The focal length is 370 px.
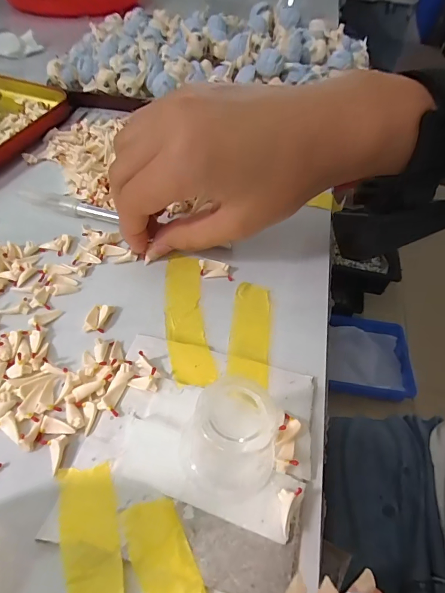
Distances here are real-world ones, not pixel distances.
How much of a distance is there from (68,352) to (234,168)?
4.60 inches

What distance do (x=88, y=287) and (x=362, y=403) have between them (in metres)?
0.994

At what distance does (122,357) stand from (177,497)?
0.233 ft

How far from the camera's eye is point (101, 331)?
186mm

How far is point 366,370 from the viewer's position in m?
1.043

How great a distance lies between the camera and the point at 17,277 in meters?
0.204

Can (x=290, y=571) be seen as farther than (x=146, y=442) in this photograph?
No

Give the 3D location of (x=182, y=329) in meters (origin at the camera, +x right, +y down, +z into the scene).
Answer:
(-0.021, 0.018, 0.191)

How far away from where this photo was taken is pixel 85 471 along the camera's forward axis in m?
0.139

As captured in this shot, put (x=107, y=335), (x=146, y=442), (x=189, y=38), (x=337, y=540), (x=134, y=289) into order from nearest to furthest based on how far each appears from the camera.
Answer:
(x=146, y=442) → (x=107, y=335) → (x=134, y=289) → (x=337, y=540) → (x=189, y=38)

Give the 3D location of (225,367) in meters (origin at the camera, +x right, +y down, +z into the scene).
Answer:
(0.001, 0.034, 0.176)

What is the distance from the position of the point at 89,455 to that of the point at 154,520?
3.7cm

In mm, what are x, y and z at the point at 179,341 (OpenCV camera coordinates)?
(-22, 23, 185)

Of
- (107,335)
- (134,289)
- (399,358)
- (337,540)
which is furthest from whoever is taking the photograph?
(399,358)

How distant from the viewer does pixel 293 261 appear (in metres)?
0.234

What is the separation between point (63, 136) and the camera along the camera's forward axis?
12.01 inches

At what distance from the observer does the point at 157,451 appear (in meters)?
0.144

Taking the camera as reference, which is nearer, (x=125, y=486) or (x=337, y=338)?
(x=125, y=486)

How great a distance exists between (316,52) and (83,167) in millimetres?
253

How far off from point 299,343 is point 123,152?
13.2cm

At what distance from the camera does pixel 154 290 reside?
20.9 centimetres

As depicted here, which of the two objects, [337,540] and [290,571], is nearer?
[290,571]

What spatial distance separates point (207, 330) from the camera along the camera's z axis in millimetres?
193
